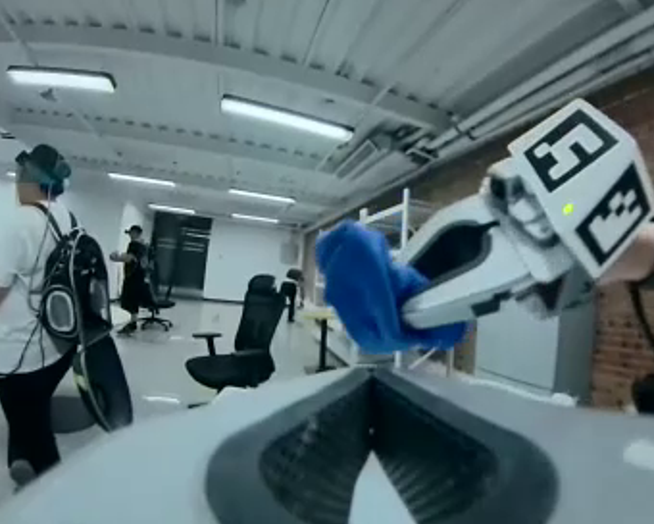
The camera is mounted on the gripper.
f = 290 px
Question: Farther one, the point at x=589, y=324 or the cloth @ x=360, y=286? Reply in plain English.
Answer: Between the point at x=589, y=324 and the cloth @ x=360, y=286, the one lying at greater depth is the point at x=589, y=324.

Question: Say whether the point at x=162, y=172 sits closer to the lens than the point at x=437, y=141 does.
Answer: no

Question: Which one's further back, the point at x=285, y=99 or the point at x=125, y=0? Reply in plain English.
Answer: Between the point at x=285, y=99 and the point at x=125, y=0, the more distant from the lens is the point at x=285, y=99.

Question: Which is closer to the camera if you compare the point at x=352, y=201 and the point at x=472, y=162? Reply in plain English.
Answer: Between the point at x=352, y=201 and the point at x=472, y=162, the lens is nearest to the point at x=472, y=162.

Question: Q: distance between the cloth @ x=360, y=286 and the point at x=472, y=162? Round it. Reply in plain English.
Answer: A straight line from the cloth @ x=360, y=286 to the point at x=472, y=162 would be 2.8 metres long.

